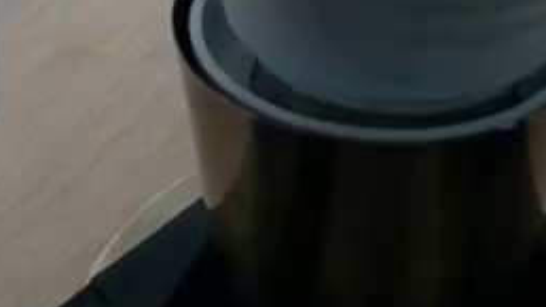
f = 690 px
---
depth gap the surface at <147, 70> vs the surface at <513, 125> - 0.12 m.
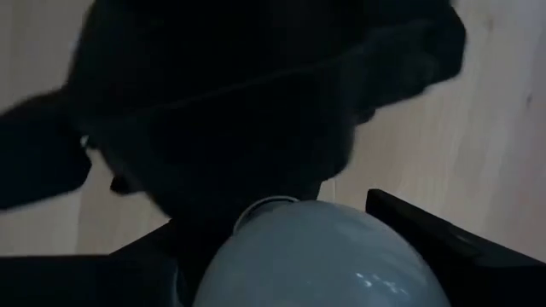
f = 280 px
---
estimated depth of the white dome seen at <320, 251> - 0.06 m.
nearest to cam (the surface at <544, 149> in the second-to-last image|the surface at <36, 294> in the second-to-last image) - The surface at <544, 149> in the second-to-last image.
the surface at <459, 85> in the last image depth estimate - 0.21 m.
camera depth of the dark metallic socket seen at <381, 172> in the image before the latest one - 0.06 m.
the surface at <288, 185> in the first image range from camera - 0.06 m.
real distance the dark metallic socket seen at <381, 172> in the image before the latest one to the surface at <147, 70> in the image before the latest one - 0.13 m.
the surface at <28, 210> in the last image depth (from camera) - 0.17 m.
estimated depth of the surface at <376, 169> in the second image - 0.20 m.
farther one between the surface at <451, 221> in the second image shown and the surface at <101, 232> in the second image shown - The surface at <451, 221> in the second image shown.
